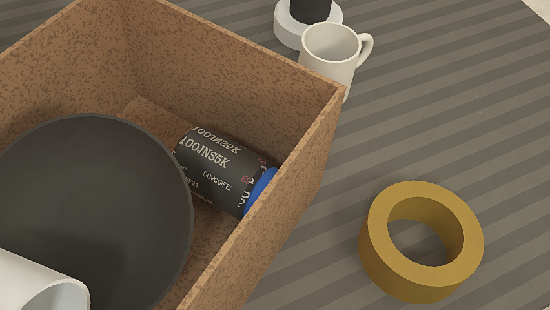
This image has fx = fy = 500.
Operator: What is the depth value of the bowl at (x=95, y=208)?
1. 176.1 inches
2. 18.0 inches
3. 82.4 inches
4. 38.5 inches
Robot: 2. 18.0 inches
Operator: At what distance from the camera does the point at (x=377, y=82) appear?
1. 18.8 inches
2. 26.4 inches
Robot: 2. 26.4 inches
Operator: Report the depth value at the point at (x=436, y=75).
1. 27.0 inches
2. 14.2 inches
3. 7.4 inches
Robot: 1. 27.0 inches
Operator: Give the depth of the jar at (x=223, y=170) relative to the camera.
1. 77.3 inches
2. 38.7 inches
3. 19.4 inches
Robot: 3. 19.4 inches
Operator: Which one's nearer, the point at (x=223, y=210) or the point at (x=371, y=26)?
1. the point at (x=223, y=210)
2. the point at (x=371, y=26)
Robot: 1. the point at (x=223, y=210)
Operator: What's the z-distance of the mug at (x=334, y=49) from the camera?
1. 17.4 inches
2. 25.2 inches
Robot: 2. 25.2 inches
Operator: Estimate depth: the point at (x=56, y=267).
1. 17.6 inches
2. 11.2 inches
Robot: 1. 17.6 inches
Operator: what is distance of the point at (x=197, y=214) to the camera
1. 21.1 inches
2. 64.7 inches
3. 12.1 inches
4. 37.0 inches
Robot: 1. 21.1 inches
